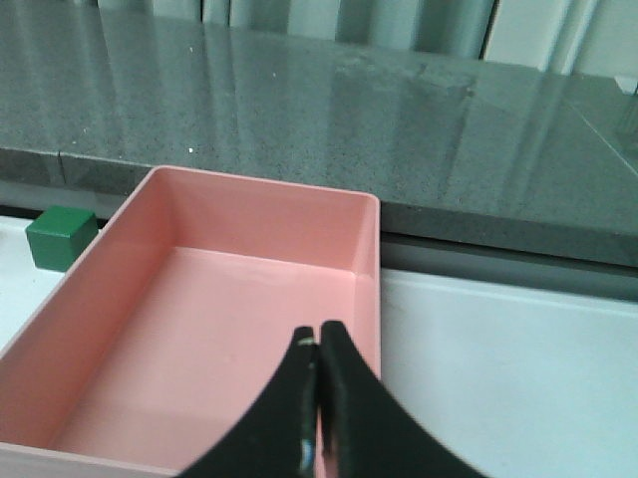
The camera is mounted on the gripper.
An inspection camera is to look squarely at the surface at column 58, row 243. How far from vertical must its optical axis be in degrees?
89 degrees.

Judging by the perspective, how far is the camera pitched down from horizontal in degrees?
35 degrees.

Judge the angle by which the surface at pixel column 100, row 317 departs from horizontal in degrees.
85 degrees.

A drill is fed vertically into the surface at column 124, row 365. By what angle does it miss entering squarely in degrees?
1 degree.

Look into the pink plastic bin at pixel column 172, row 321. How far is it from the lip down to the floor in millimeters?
93 millimetres.

